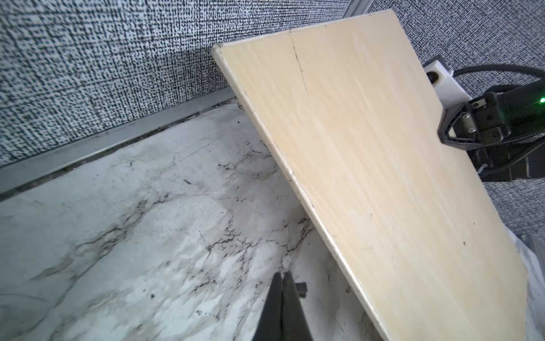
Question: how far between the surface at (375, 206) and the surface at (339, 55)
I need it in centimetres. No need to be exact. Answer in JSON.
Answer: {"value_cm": 14}

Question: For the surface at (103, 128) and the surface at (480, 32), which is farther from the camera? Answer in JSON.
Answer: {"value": "surface at (480, 32)"}

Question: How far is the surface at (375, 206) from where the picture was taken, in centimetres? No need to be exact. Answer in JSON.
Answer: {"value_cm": 16}

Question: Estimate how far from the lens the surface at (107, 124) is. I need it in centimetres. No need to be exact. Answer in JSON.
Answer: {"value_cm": 20}

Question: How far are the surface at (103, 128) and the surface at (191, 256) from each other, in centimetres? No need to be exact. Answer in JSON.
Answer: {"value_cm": 16}

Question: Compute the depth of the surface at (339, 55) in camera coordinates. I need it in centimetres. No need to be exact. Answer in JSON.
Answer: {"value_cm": 18}

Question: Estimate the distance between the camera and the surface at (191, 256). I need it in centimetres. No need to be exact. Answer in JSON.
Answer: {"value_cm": 17}

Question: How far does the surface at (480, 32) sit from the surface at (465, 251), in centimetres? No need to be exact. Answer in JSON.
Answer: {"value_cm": 45}

